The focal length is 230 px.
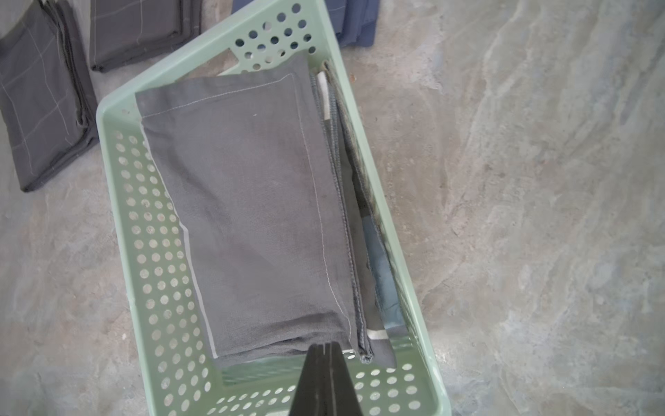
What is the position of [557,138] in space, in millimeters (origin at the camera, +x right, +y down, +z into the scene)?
(210, -64, 210)

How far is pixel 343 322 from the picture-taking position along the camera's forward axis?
8.30 inches

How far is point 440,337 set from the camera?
0.227 metres

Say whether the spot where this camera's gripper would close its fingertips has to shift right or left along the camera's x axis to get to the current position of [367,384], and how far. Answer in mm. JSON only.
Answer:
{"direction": "right", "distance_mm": 37}

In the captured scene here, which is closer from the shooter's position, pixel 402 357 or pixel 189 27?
pixel 402 357

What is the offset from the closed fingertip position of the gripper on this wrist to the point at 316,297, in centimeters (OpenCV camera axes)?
(-0.9, 2.0, 11.8)

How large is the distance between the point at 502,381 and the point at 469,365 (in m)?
0.029

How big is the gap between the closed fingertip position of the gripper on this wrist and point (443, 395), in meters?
0.116

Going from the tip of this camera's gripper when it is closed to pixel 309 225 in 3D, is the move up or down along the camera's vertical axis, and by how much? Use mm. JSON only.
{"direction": "up", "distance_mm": 41}

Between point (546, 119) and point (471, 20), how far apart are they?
0.376ft

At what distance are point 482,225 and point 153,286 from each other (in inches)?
12.83

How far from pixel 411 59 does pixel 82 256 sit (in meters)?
0.519

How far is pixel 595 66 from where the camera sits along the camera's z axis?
0.205 meters

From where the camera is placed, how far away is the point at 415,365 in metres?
0.208

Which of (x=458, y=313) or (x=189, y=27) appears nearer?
(x=458, y=313)

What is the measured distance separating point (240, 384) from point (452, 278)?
0.256 meters

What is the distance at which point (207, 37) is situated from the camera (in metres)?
0.213

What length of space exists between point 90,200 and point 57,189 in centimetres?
7.8

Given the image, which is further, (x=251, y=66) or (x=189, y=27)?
(x=189, y=27)

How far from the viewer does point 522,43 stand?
8.64 inches

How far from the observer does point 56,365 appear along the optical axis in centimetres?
36.1

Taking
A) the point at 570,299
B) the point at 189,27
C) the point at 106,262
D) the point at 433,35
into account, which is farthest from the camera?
the point at 106,262

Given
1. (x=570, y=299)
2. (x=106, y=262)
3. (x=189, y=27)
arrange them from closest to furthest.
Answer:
(x=570, y=299) < (x=189, y=27) < (x=106, y=262)

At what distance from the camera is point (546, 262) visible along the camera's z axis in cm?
20.8

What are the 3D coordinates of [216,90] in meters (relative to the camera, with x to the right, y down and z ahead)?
(-0.107, -0.114, 0.228)

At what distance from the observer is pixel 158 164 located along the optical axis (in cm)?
24.5

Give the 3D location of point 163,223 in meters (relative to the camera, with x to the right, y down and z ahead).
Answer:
(-0.178, 0.009, 0.257)
